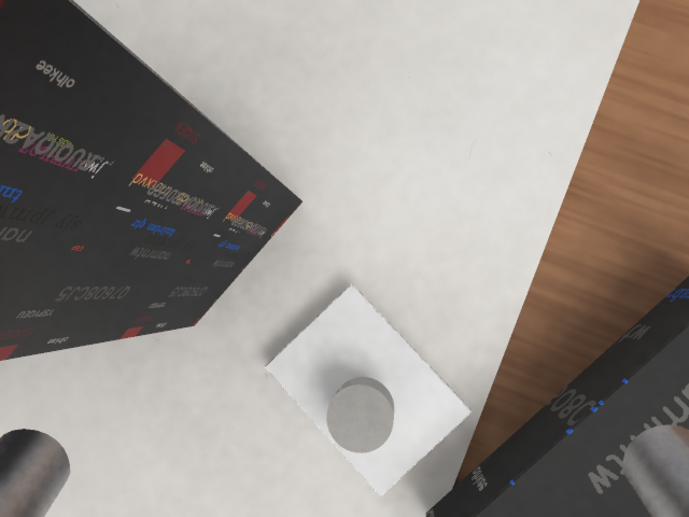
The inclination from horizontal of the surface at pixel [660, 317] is 90 degrees.
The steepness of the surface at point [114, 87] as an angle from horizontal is 90 degrees.
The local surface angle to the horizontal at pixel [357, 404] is 0 degrees.
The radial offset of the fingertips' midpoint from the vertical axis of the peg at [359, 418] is 1.5 centimeters.
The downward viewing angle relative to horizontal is 83 degrees.
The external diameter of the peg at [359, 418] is 2.4 centimeters.
